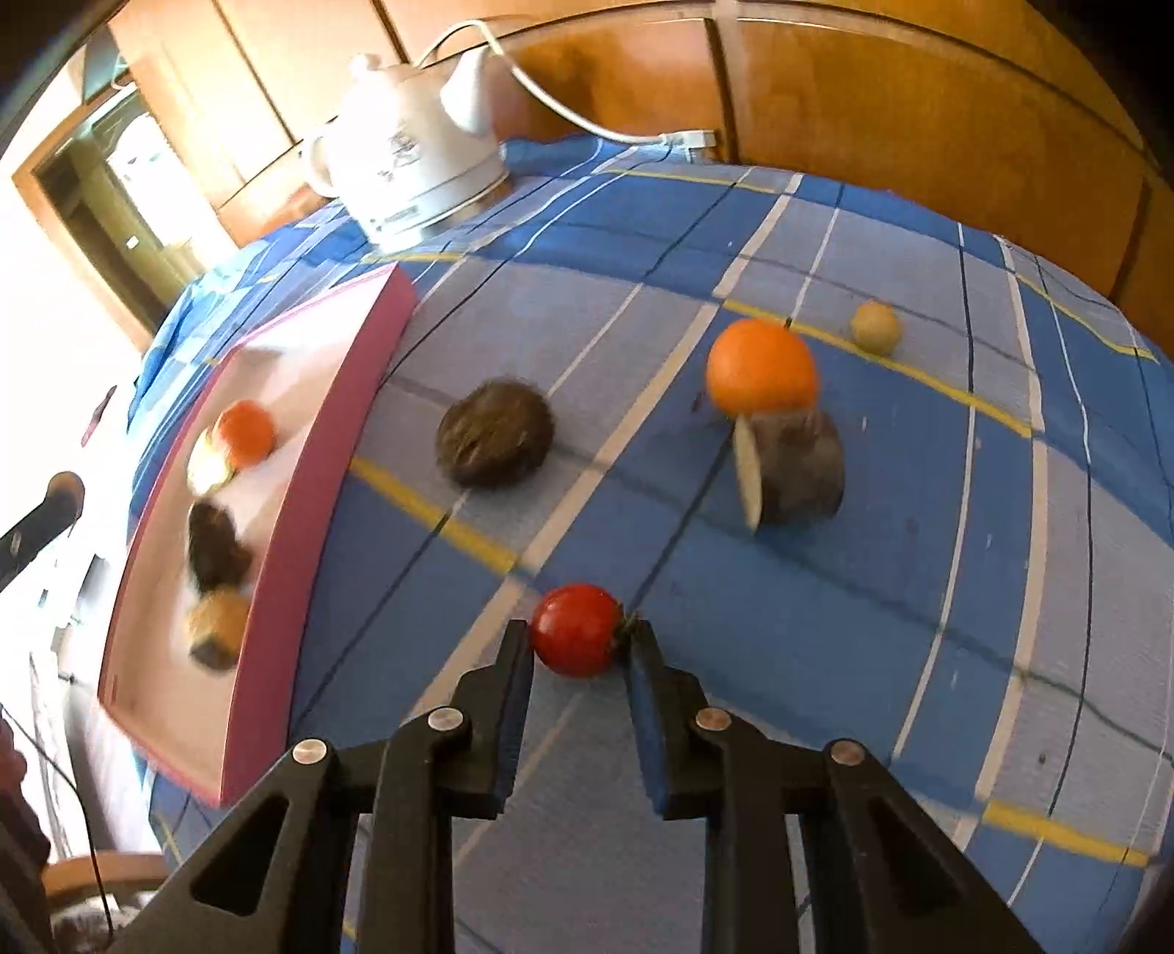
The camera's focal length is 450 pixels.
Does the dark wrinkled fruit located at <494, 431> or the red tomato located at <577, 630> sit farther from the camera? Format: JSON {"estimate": "dark wrinkled fruit"}
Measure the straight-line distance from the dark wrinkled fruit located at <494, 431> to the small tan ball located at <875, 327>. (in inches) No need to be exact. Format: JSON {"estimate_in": 6}
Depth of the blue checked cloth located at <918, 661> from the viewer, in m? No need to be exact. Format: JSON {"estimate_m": 0.10}
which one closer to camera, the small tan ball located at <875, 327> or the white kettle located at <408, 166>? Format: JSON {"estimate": "small tan ball"}
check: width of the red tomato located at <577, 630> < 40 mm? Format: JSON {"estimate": true}
